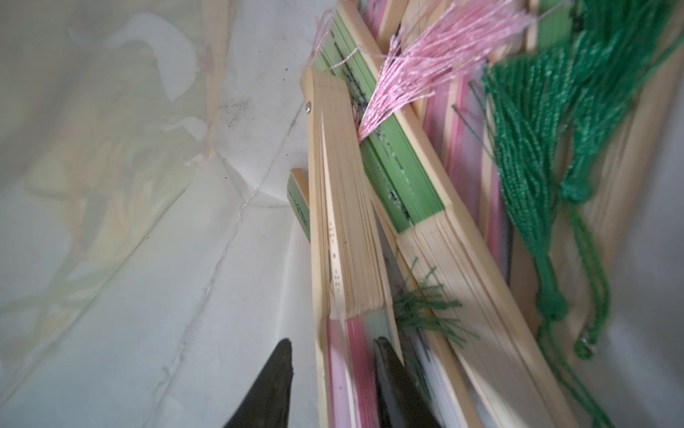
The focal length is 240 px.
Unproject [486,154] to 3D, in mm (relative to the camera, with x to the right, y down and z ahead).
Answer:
(53, -20, 90)

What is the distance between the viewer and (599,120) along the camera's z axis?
6.7 cm

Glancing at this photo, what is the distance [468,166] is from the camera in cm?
9.6

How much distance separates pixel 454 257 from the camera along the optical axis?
9.4 centimetres

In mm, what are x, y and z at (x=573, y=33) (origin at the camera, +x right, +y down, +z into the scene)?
(61, -44, 65)

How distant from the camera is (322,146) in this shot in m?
0.12

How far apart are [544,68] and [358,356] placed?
10.8 cm

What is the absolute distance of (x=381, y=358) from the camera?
81 millimetres

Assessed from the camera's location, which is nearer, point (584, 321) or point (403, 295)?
point (584, 321)

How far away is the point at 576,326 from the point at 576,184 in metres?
0.04

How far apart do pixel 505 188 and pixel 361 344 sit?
0.08m

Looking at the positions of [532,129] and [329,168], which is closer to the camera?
[532,129]

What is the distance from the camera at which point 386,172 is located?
11.5cm

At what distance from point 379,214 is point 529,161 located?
6.2 cm

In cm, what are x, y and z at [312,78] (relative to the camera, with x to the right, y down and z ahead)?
(-1.5, -6.5, 12.2)

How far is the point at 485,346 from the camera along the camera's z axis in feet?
0.31

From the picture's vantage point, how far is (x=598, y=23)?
2.50 inches

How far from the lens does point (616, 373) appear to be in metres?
0.08

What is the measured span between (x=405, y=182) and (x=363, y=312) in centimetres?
5.5

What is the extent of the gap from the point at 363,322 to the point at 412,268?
32 mm
